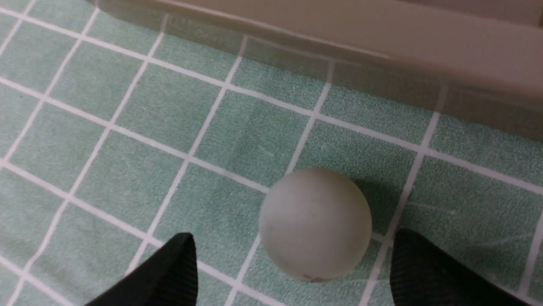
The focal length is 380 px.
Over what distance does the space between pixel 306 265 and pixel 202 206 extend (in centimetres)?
6.4

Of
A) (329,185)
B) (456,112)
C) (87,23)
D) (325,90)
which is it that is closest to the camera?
(329,185)

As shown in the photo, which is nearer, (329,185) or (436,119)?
(329,185)

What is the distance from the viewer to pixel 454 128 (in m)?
0.157

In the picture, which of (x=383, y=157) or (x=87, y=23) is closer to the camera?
(x=383, y=157)

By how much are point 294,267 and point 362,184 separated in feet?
0.163

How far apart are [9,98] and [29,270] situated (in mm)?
100

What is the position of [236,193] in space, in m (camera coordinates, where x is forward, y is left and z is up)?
(0.168, 0.019, -0.014)

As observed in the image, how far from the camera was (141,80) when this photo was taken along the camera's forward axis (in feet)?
0.654

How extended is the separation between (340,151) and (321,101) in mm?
25

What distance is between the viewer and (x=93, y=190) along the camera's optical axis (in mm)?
184

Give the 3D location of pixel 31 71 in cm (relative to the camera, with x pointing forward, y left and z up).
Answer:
(21.8, 14.0, 5.0)

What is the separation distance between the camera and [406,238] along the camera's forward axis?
10.8cm

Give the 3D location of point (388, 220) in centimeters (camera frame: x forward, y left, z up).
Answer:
(15.1, -4.3, -2.4)

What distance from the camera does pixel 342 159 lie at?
0.534ft

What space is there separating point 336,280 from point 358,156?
0.051 m

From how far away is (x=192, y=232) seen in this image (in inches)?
6.54

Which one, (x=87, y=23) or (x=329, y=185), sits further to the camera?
(x=87, y=23)

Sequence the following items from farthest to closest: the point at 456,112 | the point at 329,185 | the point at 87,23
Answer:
1. the point at 87,23
2. the point at 456,112
3. the point at 329,185

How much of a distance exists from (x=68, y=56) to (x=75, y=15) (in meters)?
0.028

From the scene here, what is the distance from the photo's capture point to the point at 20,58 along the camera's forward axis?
8.79 inches

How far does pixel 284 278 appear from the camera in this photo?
15.2 cm

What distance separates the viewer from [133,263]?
0.167 meters
